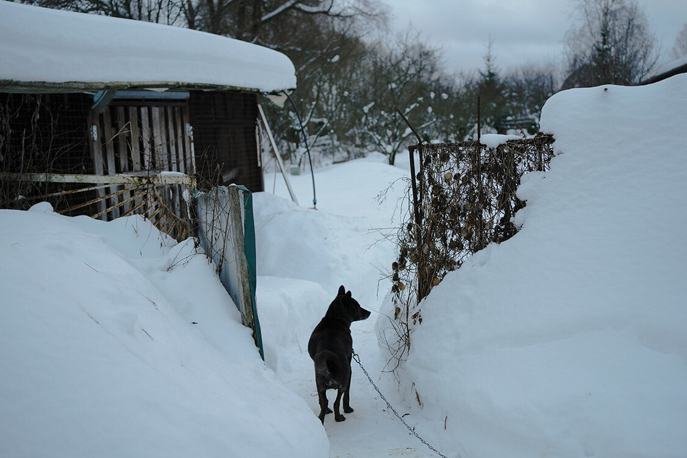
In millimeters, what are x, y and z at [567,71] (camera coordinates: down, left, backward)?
(-7931, -11283, -25000)

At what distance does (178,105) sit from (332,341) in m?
5.45

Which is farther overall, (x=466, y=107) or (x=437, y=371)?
(x=466, y=107)

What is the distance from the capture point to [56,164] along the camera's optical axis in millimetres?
6493

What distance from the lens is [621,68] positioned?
15.9 m

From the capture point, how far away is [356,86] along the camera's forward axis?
1024 inches

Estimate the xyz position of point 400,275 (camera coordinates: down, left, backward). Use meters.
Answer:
(0.48, -0.59, -5.15)

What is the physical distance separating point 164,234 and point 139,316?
2197mm

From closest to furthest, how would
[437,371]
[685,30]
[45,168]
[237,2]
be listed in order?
1. [437,371]
2. [45,168]
3. [237,2]
4. [685,30]

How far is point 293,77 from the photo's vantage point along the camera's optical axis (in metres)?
9.10

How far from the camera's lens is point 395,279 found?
4926 millimetres

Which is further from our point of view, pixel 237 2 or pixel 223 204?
pixel 237 2

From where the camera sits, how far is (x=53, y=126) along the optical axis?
6.02m

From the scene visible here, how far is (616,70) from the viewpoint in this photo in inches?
619

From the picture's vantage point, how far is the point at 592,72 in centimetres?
1761

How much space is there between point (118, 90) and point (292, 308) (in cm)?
347

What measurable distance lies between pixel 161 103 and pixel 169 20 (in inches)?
410

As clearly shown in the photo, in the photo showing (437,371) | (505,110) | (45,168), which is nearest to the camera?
(437,371)

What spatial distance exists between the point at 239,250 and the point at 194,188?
166 cm

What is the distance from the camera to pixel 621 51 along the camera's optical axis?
16.3m

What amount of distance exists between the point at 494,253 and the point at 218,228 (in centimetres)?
252

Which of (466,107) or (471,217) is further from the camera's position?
(466,107)

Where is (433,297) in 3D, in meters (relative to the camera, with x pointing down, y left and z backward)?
(0.64, -0.84, -4.65)
